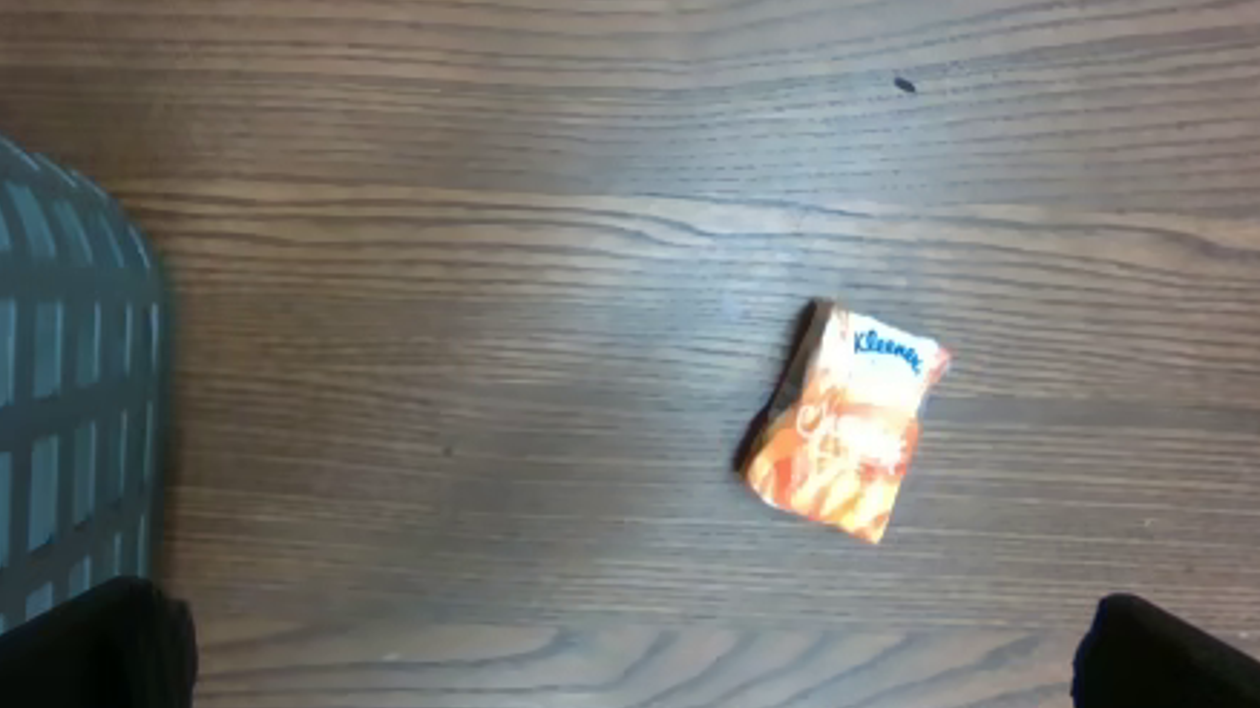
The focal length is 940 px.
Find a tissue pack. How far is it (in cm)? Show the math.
Pixel: (847, 418)
Endpoints: (800, 517), (875, 321)
Apparent size = √((875 - 800)² + (517 - 321)²) = 210 px
Actual size ≈ 7.4 cm
Depth = focal length × actual size / apparent size = 940 × 7.4 / 210 = 33.1 cm
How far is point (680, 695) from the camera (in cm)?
35.4
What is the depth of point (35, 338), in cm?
22.0
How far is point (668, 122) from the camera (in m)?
0.351
